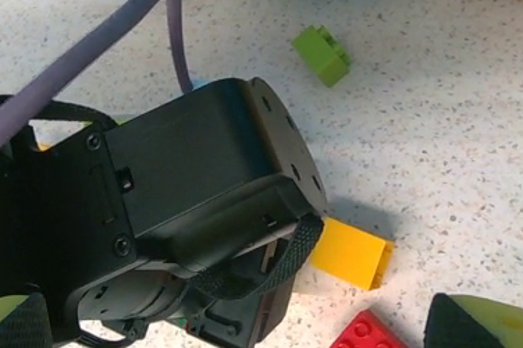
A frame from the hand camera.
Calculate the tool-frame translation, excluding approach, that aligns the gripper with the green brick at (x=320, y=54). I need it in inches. Right by 2 inches, down by 2 inches
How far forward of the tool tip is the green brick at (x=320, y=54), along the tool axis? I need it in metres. ~0.27 metres
